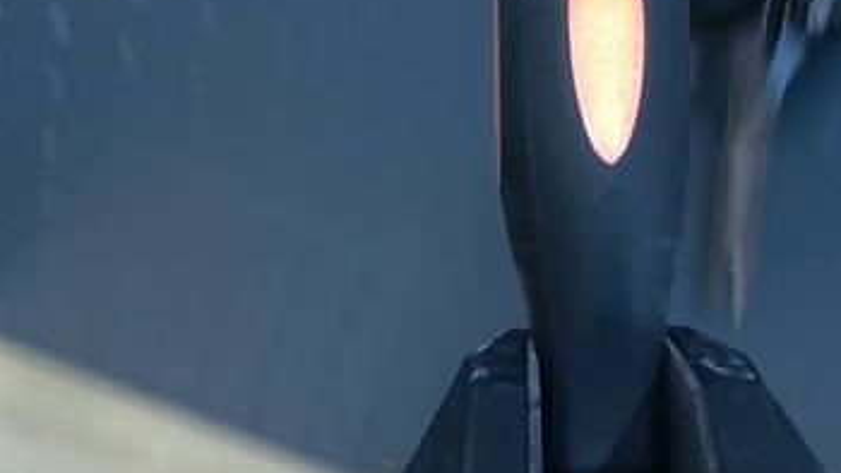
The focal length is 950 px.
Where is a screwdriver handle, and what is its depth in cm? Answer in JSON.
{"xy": [592, 3], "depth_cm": 11.8}
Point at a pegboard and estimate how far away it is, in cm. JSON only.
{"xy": [133, 39], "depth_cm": 30.3}
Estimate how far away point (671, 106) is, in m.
0.12
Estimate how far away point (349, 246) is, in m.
0.34
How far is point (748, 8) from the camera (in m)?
0.23
